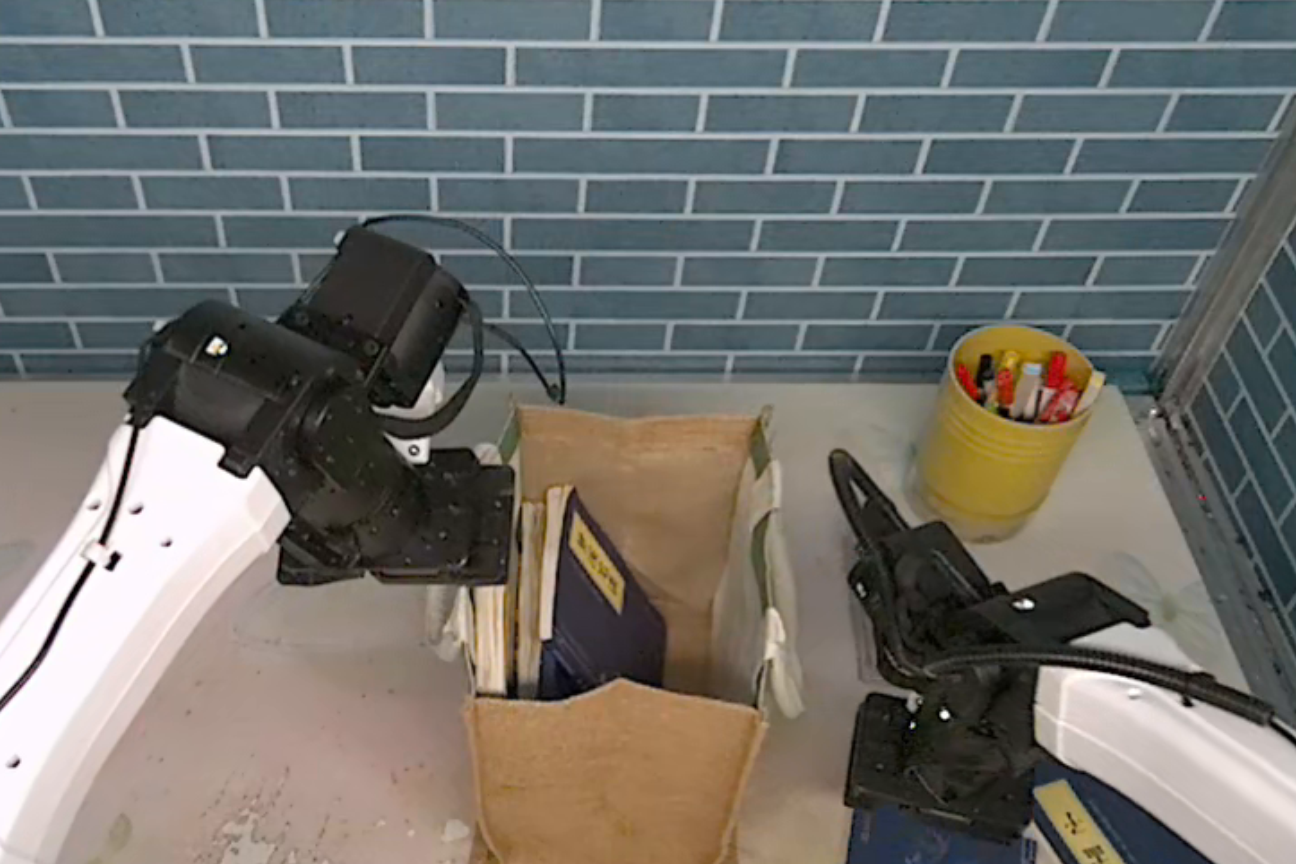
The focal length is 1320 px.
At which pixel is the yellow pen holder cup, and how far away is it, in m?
(1015, 400), 1.065 m
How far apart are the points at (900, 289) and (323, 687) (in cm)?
62.6
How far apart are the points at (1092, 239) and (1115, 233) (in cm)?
1.9
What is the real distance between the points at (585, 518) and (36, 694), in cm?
53.4
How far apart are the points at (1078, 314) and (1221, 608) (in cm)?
29.8
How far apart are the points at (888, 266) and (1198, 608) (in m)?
0.386
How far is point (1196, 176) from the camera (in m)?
1.109
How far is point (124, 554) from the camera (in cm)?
48.6
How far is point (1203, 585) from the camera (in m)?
1.103
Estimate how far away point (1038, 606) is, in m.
0.639
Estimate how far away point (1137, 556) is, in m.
1.118
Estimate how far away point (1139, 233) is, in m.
1.150
